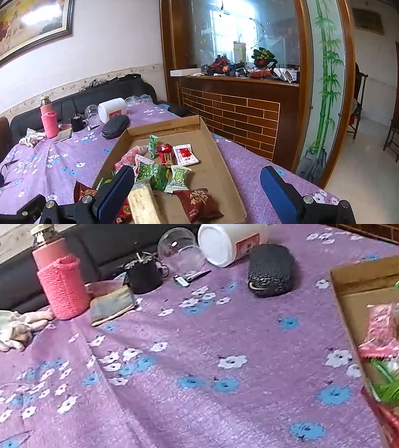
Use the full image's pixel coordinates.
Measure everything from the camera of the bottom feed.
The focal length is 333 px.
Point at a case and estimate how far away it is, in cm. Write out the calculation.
Position in the image: (270, 271)
Edge pixels: (247, 271), (298, 271)
Span in pixels = 298 - 247 = 51 px
True span ≈ 7.0 cm
Distance = focal length · true span / span in pixels = 333 · 7.0 / 51 = 45.7 cm
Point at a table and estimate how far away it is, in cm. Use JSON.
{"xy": [181, 424], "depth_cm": 27.3}
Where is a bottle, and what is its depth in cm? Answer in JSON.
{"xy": [57, 277], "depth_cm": 52.6}
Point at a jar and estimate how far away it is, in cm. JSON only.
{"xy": [232, 236], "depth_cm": 52.8}
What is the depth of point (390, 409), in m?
0.17
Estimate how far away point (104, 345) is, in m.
0.42
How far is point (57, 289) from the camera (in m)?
0.54
